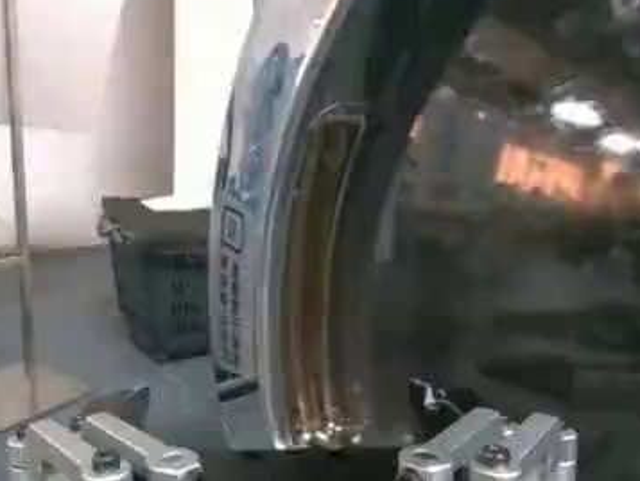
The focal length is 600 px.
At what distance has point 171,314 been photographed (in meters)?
1.513

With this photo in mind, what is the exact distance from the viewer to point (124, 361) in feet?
5.072

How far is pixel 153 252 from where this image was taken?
4.769ft

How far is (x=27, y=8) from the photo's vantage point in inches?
53.83

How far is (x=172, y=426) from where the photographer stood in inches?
47.74

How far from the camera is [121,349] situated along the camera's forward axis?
1635 mm

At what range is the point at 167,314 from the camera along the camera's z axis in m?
1.505

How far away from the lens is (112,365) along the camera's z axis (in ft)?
4.962

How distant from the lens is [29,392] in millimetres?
1320
